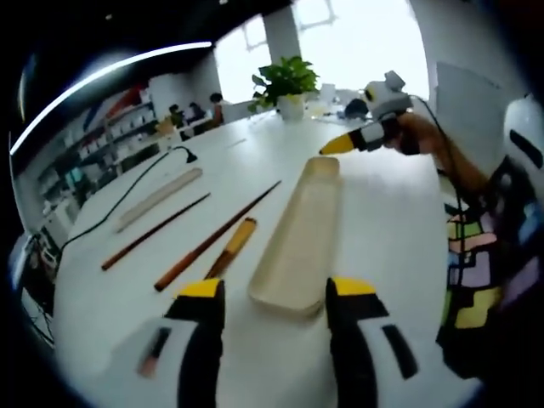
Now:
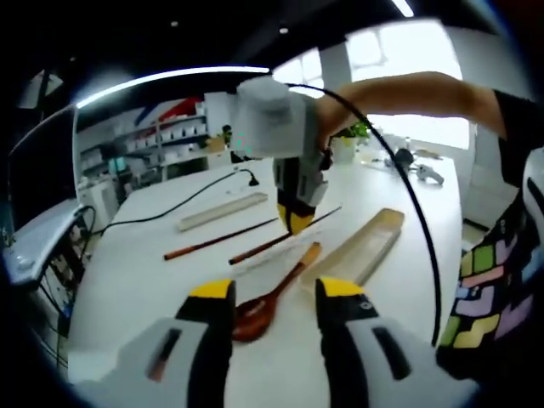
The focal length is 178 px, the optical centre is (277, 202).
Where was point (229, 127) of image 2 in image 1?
[176, 107]
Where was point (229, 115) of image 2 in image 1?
[174, 95]
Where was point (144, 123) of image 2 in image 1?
[93, 125]
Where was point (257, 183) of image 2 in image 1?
[195, 158]
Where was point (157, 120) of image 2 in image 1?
[105, 117]
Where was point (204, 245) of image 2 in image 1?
[137, 242]
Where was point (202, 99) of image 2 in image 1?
[146, 85]
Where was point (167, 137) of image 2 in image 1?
[116, 133]
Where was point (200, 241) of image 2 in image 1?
[134, 239]
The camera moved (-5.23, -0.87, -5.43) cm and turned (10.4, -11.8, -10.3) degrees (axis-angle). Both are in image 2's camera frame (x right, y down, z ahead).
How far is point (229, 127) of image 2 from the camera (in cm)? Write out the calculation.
Match in image 1: (176, 107)
Lens distortion: too large to triangulate
Depth by eye ≈ 389.4 cm
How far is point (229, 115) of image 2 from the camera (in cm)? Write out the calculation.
Match in image 1: (174, 95)
Lens distortion: too large to triangulate
Depth by eye ≈ 474.1 cm
